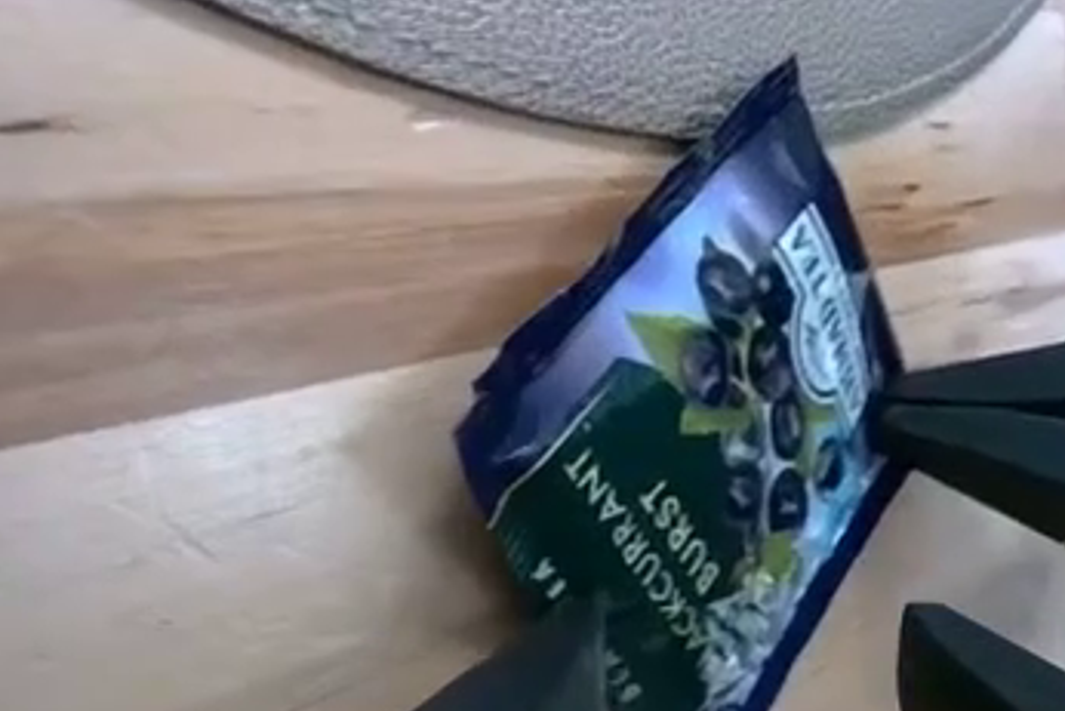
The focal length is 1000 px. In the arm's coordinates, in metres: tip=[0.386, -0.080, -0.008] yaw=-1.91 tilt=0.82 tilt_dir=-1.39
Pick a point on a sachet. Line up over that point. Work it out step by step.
Sachet: pixel (691, 503)
Where the gripper would land: (667, 637)
Gap right in the picture: about 0.002 m
Gap up in the picture: about 0.016 m
Picture right, in the arm's axes = (cos(yaw), sin(yaw)) = (cos(-1.91), sin(-1.91)) = (-0.333, -0.943)
Picture up, in the arm's axes = (-sin(yaw), cos(yaw)) = (0.943, -0.333)
Move = gap right * picture right + gap up * picture up = 0.002 * (-0.333, -0.943) + 0.016 * (0.943, -0.333) = (0.014, -0.007) m
Target = tip + move = (0.386, -0.080) + (0.014, -0.007) = (0.400, -0.087) m
Distance to move = sqrt(0.014^2 + (-0.007)^2) = 0.016 m
Already lined up (within 0.02 m)? 0.016 < 0.02, so yes
